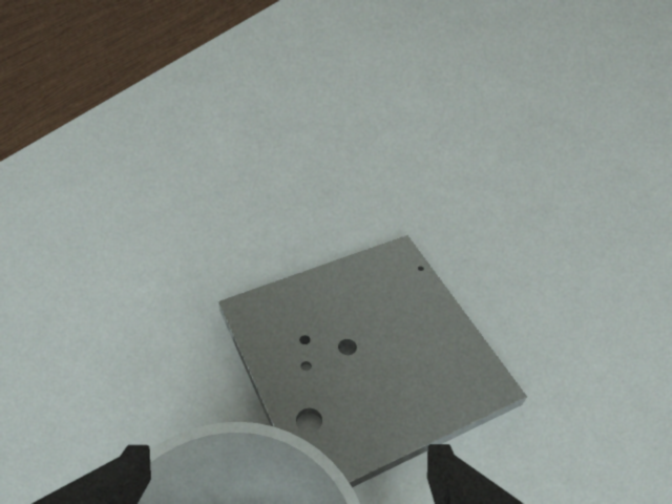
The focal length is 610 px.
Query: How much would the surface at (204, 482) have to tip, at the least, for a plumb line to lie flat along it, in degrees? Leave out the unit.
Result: 1
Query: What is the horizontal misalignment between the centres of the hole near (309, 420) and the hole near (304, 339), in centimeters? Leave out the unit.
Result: 5.4
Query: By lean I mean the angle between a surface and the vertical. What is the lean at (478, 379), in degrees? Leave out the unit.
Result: 90
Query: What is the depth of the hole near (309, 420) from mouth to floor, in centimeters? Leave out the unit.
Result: 0.6
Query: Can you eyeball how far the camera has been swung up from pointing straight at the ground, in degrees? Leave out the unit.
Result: 40
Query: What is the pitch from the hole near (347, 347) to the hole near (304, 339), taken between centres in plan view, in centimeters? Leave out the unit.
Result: 2.7
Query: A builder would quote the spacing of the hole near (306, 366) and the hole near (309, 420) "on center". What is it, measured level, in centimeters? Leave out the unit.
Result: 3.5
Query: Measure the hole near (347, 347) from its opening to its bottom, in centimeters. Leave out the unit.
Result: 0.8
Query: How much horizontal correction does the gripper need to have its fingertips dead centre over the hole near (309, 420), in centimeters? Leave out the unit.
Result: 9.8
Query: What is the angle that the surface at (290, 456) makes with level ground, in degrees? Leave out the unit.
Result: 89
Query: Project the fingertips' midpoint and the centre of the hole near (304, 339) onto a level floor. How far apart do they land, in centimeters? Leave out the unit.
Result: 15.1
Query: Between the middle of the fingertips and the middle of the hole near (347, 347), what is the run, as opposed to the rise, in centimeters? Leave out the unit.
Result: 14.9
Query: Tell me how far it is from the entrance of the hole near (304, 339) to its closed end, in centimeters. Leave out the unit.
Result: 0.9
